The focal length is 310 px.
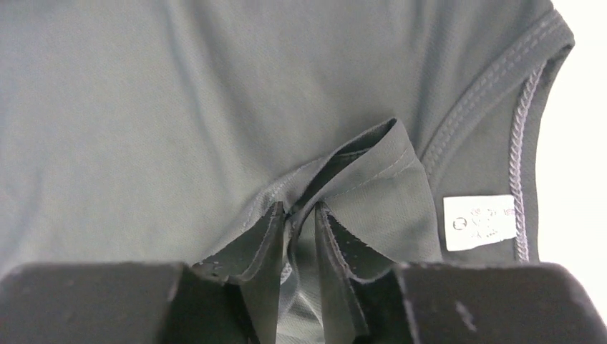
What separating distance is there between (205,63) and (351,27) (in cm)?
7.4

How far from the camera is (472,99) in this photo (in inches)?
5.38

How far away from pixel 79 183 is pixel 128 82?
7.3 centimetres

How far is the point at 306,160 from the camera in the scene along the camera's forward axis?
15.7cm

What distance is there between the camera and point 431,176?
0.483ft

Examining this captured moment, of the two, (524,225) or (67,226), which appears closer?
(524,225)

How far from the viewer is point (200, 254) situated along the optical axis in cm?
18.2

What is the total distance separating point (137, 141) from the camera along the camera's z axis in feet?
0.571

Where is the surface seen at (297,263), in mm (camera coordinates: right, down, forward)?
(-2, 46, 159)

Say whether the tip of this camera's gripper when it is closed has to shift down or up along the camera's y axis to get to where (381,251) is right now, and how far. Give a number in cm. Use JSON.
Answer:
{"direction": "down", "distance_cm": 2.2}

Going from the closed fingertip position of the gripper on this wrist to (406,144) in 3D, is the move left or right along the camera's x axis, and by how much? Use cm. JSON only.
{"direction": "right", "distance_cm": 4.9}

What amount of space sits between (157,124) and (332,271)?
14.1cm

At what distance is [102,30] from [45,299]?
17.9cm

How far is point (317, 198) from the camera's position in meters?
0.152

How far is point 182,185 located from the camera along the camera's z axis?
17.4 cm

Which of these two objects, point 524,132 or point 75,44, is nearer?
point 524,132

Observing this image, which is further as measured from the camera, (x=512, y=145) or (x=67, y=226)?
(x=67, y=226)

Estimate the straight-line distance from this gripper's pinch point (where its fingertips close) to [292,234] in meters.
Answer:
0.015

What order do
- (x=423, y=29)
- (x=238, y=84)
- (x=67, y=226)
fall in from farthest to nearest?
1. (x=67, y=226)
2. (x=238, y=84)
3. (x=423, y=29)

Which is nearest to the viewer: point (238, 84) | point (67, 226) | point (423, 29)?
point (423, 29)

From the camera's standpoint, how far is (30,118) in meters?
0.185

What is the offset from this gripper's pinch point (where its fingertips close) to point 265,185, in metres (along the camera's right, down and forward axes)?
(-0.018, -0.011, 0.015)

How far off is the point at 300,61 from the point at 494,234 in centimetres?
12.4

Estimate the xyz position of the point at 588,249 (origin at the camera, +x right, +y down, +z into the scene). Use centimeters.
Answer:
(13.2, 3.5, 14.1)

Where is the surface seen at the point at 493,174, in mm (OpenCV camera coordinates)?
(89, 1, 142)

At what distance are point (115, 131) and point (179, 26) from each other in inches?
2.76

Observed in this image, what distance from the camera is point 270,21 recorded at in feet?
0.481
